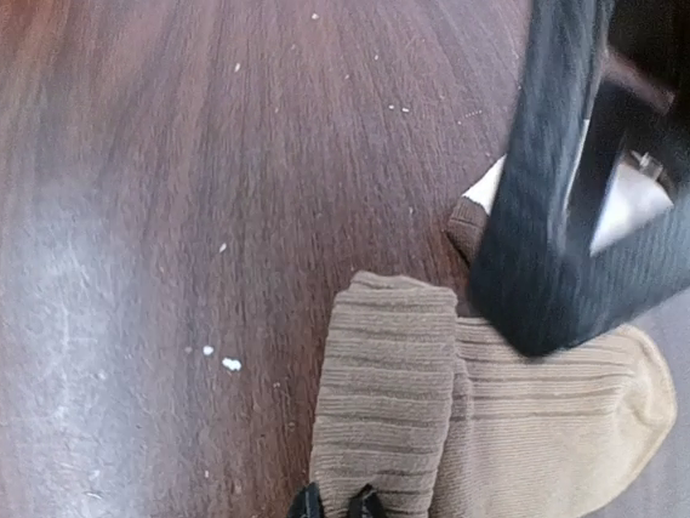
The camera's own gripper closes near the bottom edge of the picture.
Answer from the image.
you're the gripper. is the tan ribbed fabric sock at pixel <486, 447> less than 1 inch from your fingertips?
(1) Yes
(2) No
(2) No
